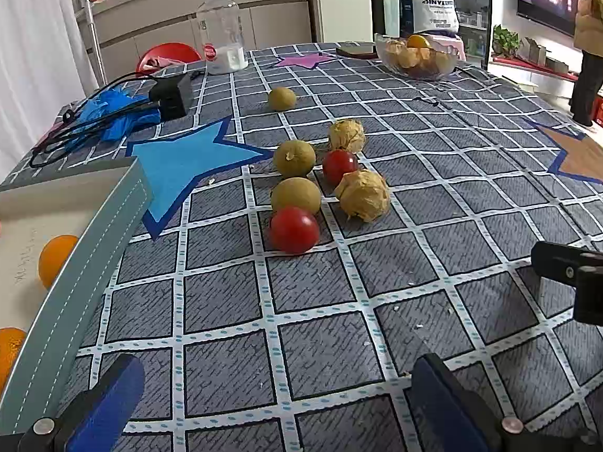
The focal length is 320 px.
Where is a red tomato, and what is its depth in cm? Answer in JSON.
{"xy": [295, 231], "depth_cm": 15.1}
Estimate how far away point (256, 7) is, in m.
1.153
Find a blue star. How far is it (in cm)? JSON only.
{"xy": [179, 162], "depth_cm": 24.5}
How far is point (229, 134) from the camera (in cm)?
27.1
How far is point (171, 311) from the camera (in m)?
0.148
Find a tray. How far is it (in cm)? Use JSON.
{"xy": [89, 193], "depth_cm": 20.9}
